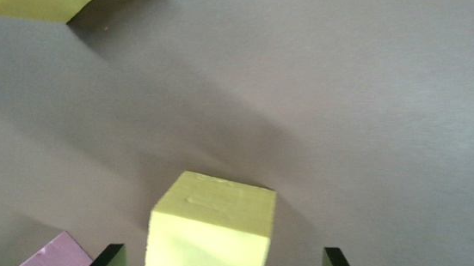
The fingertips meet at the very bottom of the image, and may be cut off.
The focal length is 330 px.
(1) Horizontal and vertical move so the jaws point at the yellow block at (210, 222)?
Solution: Left: 0.3 inches / up: 0.7 inches
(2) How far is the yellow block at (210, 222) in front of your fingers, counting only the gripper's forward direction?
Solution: 0.4 inches
